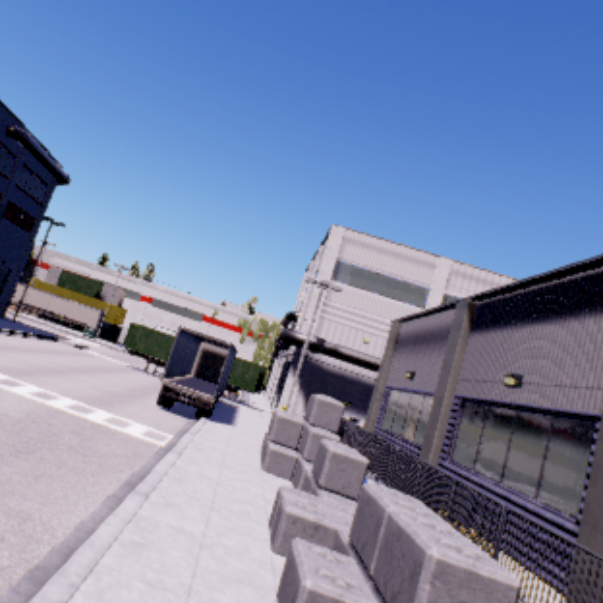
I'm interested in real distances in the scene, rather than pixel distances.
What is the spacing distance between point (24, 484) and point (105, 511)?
1.58 m

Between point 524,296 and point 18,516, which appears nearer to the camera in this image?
point 18,516

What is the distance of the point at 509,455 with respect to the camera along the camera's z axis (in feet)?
42.9

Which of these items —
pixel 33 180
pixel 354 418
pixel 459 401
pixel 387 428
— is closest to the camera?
pixel 459 401

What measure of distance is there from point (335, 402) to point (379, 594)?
12.5 meters

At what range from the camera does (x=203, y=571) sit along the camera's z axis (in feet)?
31.2

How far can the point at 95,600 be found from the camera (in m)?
7.19

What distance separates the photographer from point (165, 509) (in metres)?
12.0

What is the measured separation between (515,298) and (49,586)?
36.5 ft

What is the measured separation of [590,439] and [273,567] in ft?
17.8

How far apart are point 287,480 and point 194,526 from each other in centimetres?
940

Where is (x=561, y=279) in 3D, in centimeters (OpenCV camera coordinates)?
(478, -51, 1261)

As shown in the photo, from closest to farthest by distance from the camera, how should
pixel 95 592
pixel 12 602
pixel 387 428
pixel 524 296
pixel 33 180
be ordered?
1. pixel 12 602
2. pixel 95 592
3. pixel 524 296
4. pixel 387 428
5. pixel 33 180

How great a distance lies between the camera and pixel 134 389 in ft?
114

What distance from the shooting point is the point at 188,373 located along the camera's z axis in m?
42.7

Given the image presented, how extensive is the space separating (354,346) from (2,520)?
125 feet

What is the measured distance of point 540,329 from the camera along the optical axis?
12.9 metres

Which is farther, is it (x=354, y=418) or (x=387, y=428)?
(x=354, y=418)

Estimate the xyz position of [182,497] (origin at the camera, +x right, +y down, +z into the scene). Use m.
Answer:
(-2.59, 4.06, 13.36)

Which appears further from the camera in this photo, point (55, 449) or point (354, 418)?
point (354, 418)

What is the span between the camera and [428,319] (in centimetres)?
2135

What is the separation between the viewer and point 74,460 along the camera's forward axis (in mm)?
14056

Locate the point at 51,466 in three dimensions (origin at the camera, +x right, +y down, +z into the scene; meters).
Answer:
(-5.31, 3.44, 12.85)
